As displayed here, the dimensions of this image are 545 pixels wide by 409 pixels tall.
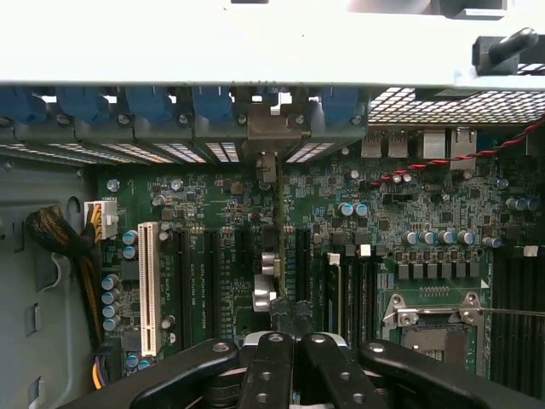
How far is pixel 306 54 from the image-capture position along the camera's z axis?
7.8 centimetres

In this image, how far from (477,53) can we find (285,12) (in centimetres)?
4.7

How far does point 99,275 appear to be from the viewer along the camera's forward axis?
21.9 cm

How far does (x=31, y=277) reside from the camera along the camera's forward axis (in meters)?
0.166

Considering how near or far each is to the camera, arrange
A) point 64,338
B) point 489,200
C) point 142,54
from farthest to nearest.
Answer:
point 489,200, point 64,338, point 142,54

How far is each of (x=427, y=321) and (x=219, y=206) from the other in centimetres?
16.9

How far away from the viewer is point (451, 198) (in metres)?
0.237

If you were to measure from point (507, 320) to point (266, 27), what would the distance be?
271 mm

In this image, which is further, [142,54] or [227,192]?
[227,192]

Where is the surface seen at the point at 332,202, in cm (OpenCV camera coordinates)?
(4.2, -0.4, 23.2)

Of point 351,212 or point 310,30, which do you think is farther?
point 351,212

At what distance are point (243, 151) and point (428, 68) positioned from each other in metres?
0.093

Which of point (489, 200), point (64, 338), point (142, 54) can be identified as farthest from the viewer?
point (489, 200)

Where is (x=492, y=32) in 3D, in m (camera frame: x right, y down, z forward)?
(0.054, -0.043, 0.081)

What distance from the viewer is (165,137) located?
11.8cm

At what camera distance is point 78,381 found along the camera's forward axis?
0.679ft

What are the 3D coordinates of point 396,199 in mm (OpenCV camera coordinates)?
(85, -6, 227)

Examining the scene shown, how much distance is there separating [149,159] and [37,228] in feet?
0.218

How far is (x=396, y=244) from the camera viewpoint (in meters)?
0.236

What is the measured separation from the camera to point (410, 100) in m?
0.151

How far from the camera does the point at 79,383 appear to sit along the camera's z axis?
207 mm

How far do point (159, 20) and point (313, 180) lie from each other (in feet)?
0.544

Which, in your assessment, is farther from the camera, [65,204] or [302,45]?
[65,204]
